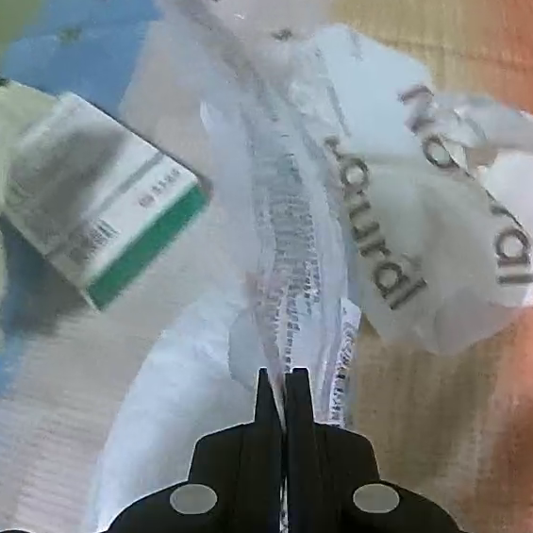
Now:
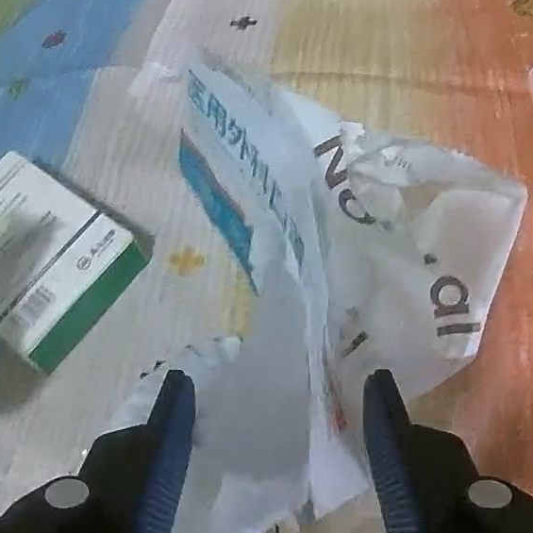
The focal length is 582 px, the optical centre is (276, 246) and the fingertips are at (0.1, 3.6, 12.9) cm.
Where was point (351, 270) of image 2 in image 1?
[417, 218]
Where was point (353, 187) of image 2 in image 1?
[438, 133]
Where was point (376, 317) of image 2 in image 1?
[438, 264]
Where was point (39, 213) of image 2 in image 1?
[99, 150]
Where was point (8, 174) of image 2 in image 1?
[63, 113]
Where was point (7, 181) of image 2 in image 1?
[63, 120]
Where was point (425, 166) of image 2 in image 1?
[494, 125]
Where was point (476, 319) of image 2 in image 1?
out of view
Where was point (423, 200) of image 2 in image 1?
[483, 160]
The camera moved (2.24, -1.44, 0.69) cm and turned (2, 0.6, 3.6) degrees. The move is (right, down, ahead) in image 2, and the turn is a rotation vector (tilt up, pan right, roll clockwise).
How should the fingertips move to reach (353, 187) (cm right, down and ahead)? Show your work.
Same point in image 1: (438, 133)
Lens distortion: too large to triangulate
Depth ≈ 18.6 cm
Right of the camera = (x − centre x) × depth ÷ focal length = (353 − 276) × 18.6 ÷ 582 = 2.5 cm
Down from the camera = (y − centre y) × depth ÷ focal length = (187 − 246) × 18.6 ÷ 582 = -1.9 cm
Offset = (right, down, depth) − fingertips = (2.5, -1.9, 18.6) − (0.1, 3.6, 12.9) = (2.4, -5.5, 5.7) cm
Between the fingers? no
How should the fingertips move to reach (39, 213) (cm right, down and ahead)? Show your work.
Same point in image 1: (99, 150)
Lens distortion: too large to triangulate
Depth ≈ 25.4 cm
Right of the camera ≈ -11.0 cm
Down from the camera ≈ -1.5 cm
Offset = (right, down, depth) − fingertips = (-11.0, -1.5, 25.4) − (0.1, 3.6, 12.9) = (-11.1, -5.1, 12.5) cm
Between the fingers? no
